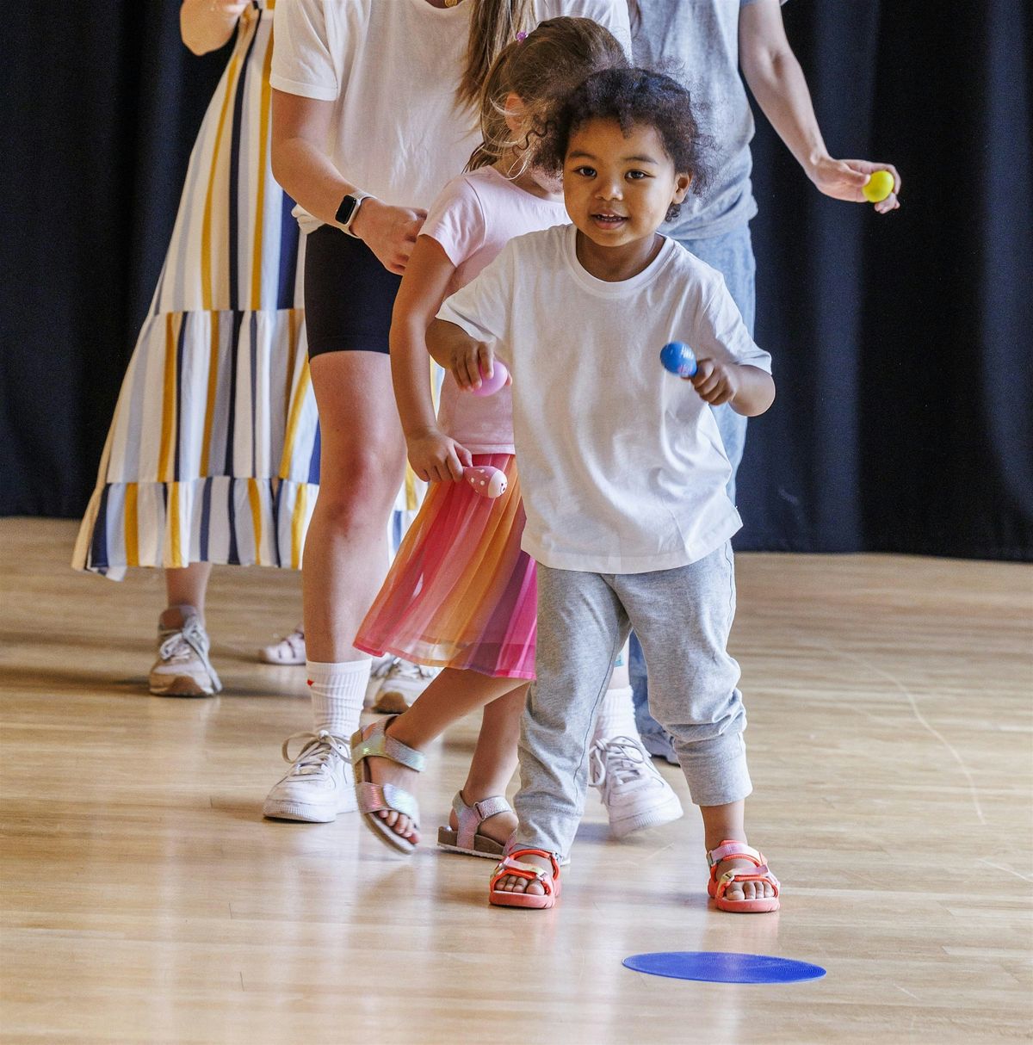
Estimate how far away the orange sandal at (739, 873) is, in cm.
745.5
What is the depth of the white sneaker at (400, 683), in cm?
870.0
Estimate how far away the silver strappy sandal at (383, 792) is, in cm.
761.3
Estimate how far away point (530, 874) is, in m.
7.398
